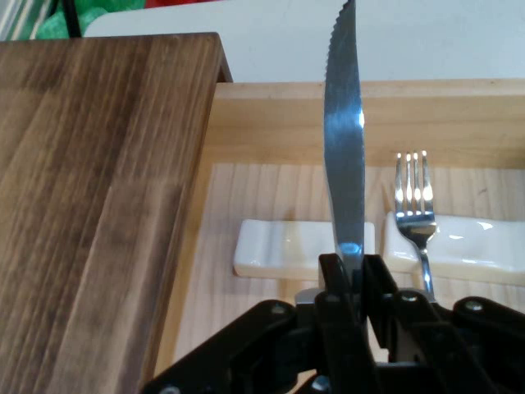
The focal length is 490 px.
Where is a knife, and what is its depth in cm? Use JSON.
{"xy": [343, 110], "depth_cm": 17.0}
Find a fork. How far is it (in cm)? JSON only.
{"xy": [414, 219], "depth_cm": 36.5}
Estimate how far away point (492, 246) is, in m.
0.354
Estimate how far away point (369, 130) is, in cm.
38.2
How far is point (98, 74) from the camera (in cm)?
37.0
